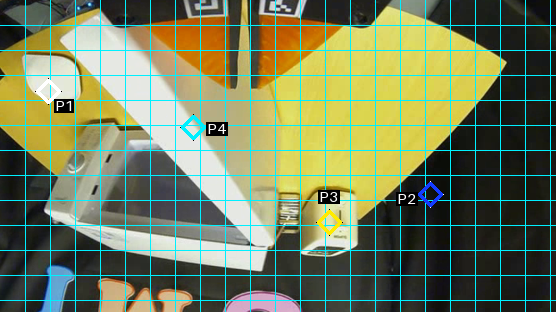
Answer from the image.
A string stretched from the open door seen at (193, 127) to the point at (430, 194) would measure 78.2 cm.
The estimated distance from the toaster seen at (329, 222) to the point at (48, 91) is 71.6 cm.
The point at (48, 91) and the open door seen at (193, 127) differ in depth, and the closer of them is the open door seen at (193, 127).
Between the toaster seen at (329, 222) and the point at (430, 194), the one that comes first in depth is the toaster seen at (329, 222).
